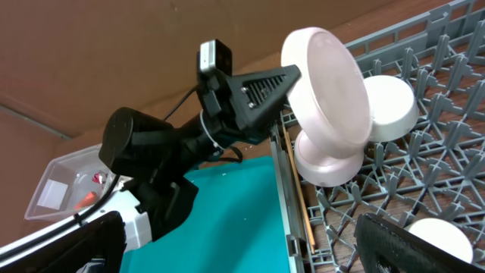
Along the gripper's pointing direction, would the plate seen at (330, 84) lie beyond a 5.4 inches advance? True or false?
True.
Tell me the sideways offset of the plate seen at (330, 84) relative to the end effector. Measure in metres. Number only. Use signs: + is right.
+0.105
